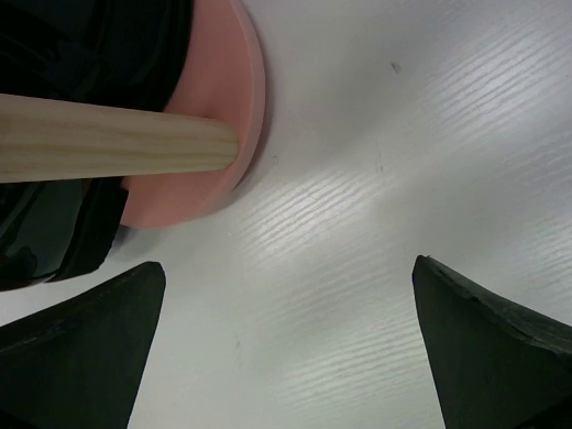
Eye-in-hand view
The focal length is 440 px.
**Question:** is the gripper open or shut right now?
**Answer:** it's open, with a wide gap between its two sides.

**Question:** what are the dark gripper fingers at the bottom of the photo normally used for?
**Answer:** they're used for grasping and holding things.

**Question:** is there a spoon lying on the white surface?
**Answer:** no, there's no spoon on it.

**Question:** what depth is the spot at (69, 11) at
**Answer:** Approx. 219mm

**Question:** depth from camera for the surface at (167, 132)
**Answer:** Approx. 203mm

**Question:** So how much further back is the surface at (238, 274) than the surface at (218, 8), then?
**Answer:** Approx. 48mm

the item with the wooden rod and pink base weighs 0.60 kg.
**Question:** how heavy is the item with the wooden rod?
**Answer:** 0.60 kg

